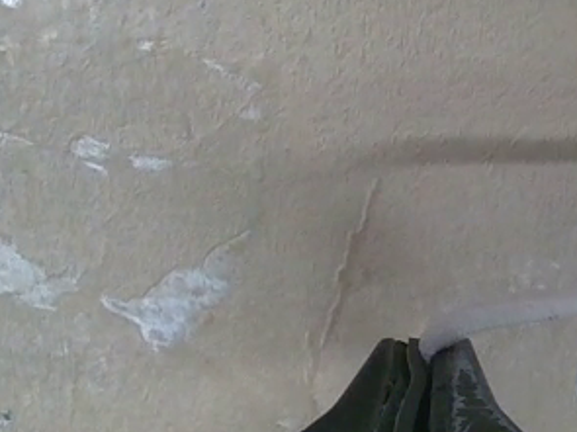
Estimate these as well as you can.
pixel <439, 104> z distance from camera	160 mm
pixel <317, 45> depth	158 mm
pixel <130, 186> depth value	166 mm
